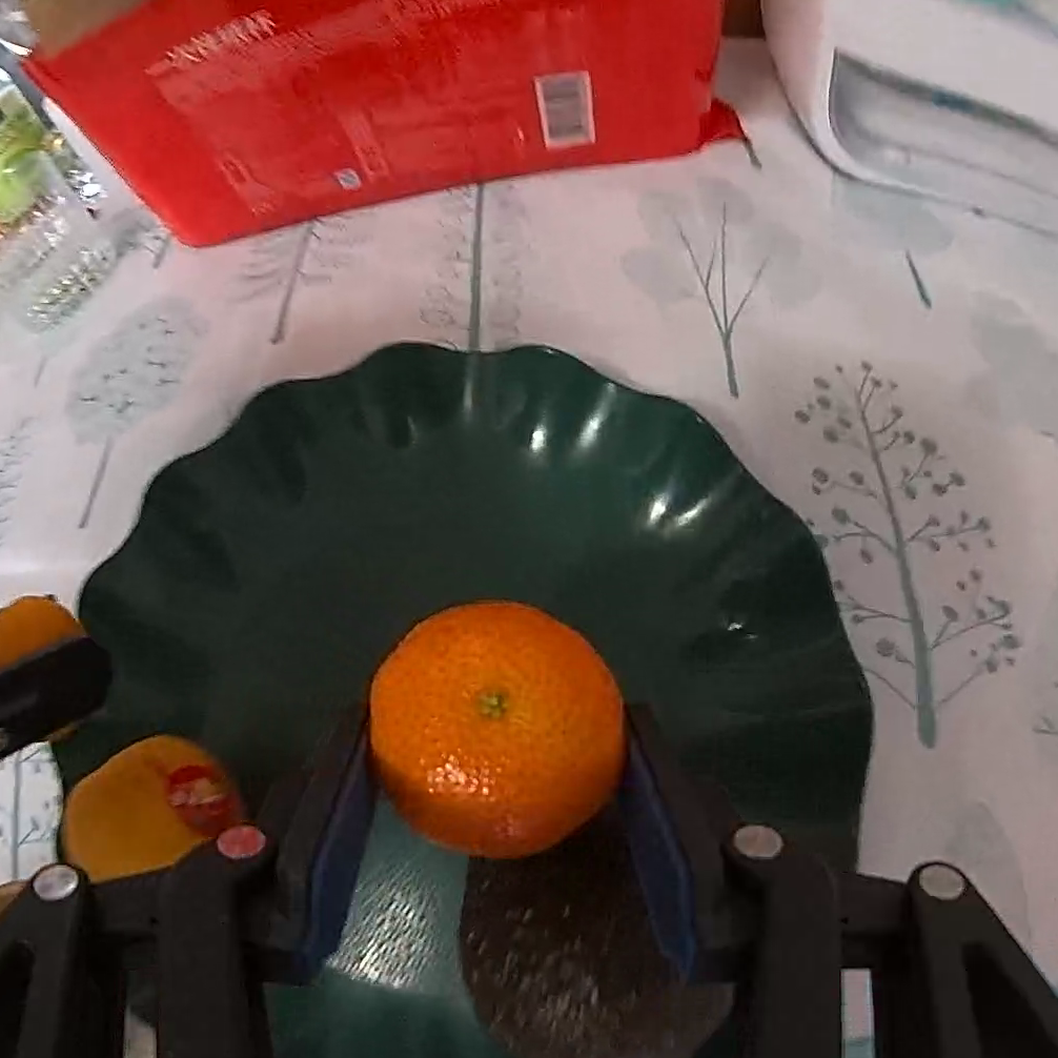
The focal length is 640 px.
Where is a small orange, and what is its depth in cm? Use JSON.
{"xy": [496, 712], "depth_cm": 9.8}
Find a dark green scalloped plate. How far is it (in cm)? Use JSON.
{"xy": [421, 480], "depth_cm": 19.5}
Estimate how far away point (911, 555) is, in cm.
17.0
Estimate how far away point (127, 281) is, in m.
0.29
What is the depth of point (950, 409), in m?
0.18
